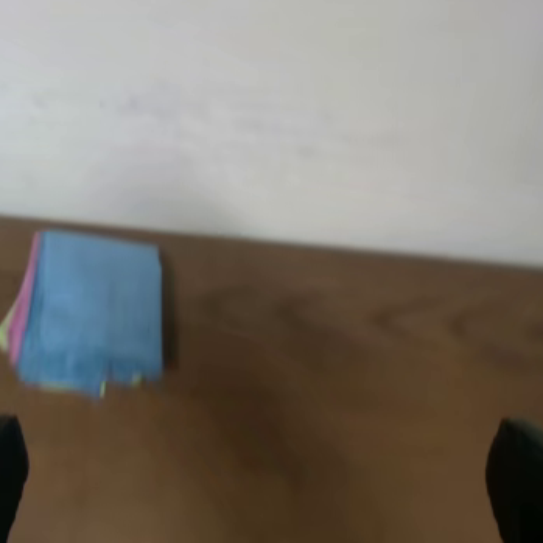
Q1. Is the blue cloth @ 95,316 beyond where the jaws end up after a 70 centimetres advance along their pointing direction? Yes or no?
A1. No

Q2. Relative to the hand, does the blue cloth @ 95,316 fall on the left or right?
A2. Left

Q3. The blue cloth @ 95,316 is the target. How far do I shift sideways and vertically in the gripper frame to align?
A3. Left by 13.5 centimetres, down by 16.0 centimetres

